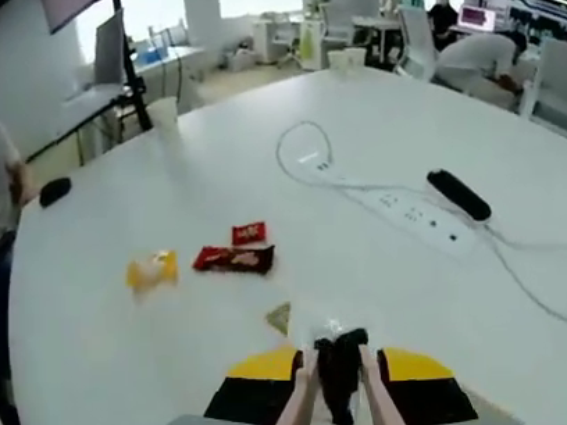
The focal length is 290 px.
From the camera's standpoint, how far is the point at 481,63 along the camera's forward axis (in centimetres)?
133.8

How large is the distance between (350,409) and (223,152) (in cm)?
50.2

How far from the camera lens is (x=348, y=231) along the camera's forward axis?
35.0 cm

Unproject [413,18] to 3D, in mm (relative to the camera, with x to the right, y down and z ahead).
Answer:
(696, -1147, 1323)

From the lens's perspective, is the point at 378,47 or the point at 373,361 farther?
the point at 378,47

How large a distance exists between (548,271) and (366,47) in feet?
11.538

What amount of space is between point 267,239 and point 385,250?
14.1 centimetres

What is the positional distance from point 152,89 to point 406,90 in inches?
74.88

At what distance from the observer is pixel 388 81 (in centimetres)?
81.7

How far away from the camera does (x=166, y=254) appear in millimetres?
354

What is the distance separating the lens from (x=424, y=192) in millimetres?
387

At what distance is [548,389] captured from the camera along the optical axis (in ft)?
0.490

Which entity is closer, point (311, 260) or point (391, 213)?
point (311, 260)

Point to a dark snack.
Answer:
(338, 372)

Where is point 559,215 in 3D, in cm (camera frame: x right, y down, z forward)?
(41.8, 0.5, 30.5)

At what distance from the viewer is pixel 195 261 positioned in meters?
0.337

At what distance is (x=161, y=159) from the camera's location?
0.568 m
